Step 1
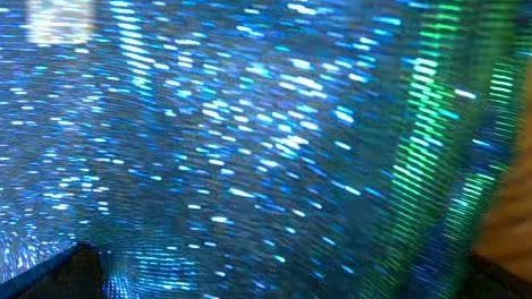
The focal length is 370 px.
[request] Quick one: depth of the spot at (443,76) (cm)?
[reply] approx. 7.8cm
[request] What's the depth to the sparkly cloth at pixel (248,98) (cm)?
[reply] approx. 8.9cm
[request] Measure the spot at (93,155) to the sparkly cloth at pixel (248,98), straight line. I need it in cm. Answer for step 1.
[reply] approx. 4.7cm
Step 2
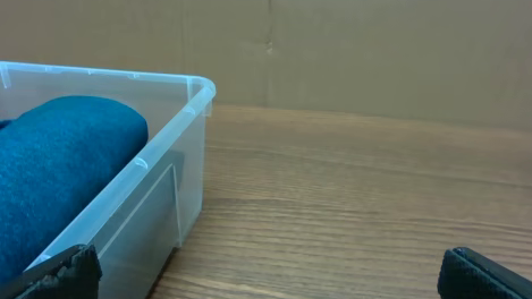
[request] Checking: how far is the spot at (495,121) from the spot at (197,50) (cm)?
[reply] approx. 51.1cm
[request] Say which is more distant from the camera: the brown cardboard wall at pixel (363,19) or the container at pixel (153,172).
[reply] the brown cardboard wall
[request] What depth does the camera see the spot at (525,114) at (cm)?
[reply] approx. 58.3cm
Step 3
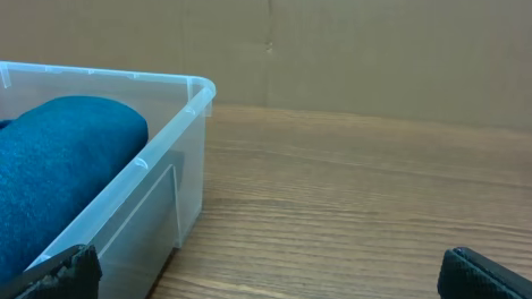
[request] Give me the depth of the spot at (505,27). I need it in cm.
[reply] approx. 53.0cm
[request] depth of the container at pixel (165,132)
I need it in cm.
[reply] approx. 26.0cm
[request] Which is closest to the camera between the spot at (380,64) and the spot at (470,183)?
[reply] the spot at (470,183)
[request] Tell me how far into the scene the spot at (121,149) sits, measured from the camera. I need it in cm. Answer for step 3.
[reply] approx. 29.0cm
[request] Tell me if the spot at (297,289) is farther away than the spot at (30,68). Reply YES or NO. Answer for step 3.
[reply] NO
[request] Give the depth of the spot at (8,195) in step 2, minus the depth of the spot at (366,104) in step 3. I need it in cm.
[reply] -41.5cm
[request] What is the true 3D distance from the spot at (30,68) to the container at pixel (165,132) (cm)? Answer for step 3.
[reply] approx. 23.3cm
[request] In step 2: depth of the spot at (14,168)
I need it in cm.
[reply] approx. 21.7cm
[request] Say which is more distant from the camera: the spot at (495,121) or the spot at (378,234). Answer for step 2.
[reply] the spot at (495,121)
